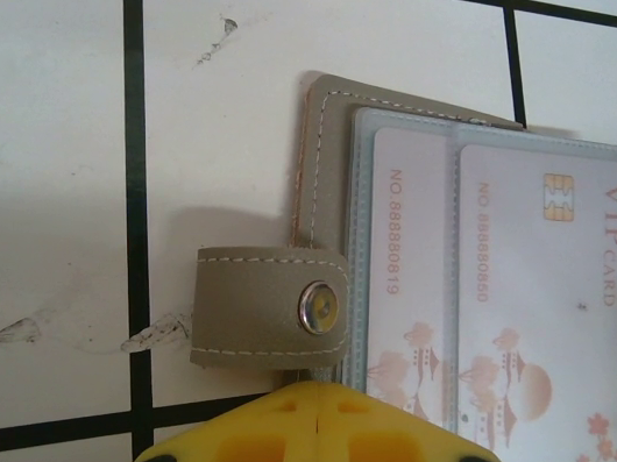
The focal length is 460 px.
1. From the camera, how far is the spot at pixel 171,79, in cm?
9.7 centimeters
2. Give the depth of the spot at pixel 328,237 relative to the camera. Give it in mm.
97 millimeters
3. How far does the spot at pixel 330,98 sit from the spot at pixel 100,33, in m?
0.050 meters
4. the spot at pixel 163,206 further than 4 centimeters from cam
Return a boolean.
true
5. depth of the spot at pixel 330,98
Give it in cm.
10.6 centimeters
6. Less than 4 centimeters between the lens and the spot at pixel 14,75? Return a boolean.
false
